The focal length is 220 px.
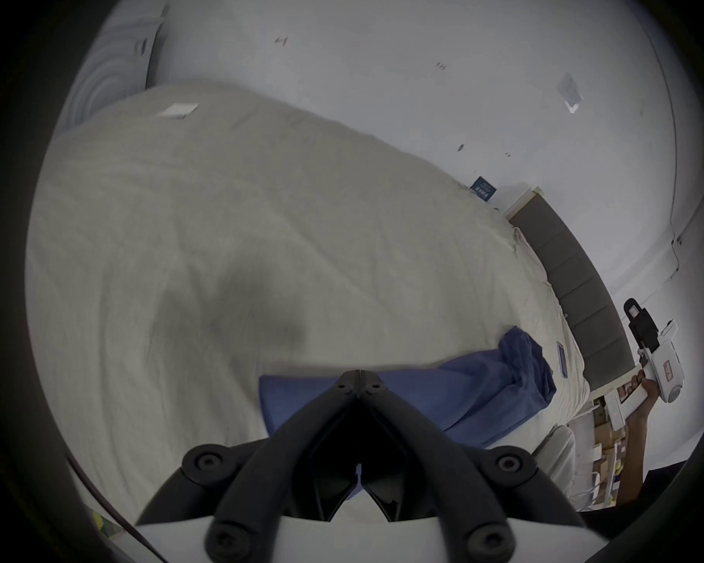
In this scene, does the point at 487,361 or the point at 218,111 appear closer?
the point at 487,361

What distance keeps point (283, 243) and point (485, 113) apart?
113.9cm

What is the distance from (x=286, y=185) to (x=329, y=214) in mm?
93

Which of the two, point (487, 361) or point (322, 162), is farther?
point (322, 162)

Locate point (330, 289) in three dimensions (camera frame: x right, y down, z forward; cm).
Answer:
(-2.8, 1.0, 27.6)

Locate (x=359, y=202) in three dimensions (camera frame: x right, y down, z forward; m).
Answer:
(0.013, -0.156, 0.415)

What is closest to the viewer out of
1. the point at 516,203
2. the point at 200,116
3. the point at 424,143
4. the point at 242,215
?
the point at 242,215

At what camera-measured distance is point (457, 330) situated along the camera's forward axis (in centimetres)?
35.1

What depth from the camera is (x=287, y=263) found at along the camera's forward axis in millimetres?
266

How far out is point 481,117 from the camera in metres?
0.739

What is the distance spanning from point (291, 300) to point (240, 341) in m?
0.075

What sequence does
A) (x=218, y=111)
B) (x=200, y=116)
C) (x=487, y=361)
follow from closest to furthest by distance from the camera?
1. (x=487, y=361)
2. (x=200, y=116)
3. (x=218, y=111)

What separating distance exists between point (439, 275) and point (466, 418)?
0.876 feet

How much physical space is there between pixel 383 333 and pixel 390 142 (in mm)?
968

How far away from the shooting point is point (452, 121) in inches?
30.86

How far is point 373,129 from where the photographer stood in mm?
846

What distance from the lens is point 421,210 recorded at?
538 mm

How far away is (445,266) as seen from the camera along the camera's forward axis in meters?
0.440

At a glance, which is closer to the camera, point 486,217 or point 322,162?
point 322,162

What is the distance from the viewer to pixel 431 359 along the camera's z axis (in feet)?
0.956

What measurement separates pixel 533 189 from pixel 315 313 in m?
1.516

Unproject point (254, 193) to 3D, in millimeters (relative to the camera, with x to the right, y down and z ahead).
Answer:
(-151, -135, 299)

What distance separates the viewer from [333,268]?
0.972 ft
